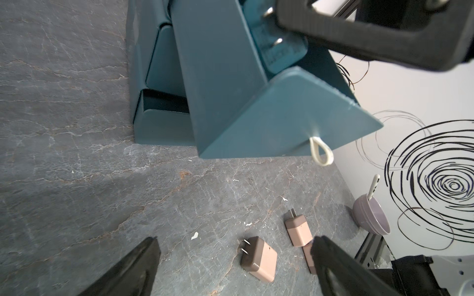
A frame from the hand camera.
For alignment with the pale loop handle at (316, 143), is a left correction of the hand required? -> no
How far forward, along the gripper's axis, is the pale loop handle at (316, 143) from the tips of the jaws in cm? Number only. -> 5.1
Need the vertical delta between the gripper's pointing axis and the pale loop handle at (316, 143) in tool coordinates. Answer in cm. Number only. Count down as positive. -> -3.6
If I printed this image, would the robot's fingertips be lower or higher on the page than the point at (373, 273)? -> higher
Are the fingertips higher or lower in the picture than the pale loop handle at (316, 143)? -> lower
